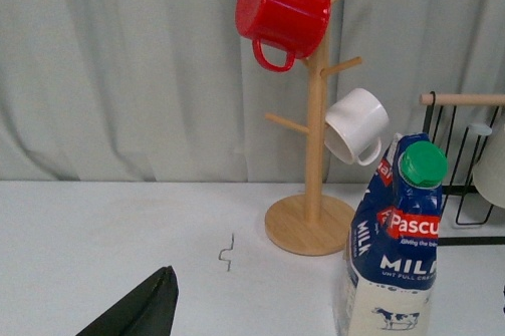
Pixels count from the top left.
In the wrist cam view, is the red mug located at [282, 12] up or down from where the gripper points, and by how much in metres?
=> up by 0.026 m
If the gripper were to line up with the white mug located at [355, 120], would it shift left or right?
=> right
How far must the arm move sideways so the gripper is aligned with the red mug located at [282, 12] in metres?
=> left by 0.021 m
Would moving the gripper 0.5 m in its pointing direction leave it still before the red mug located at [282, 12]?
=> nope
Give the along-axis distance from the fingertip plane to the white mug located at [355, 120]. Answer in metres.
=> 0.362 m
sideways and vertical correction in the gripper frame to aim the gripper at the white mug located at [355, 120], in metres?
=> right by 0.059 m, down by 0.096 m
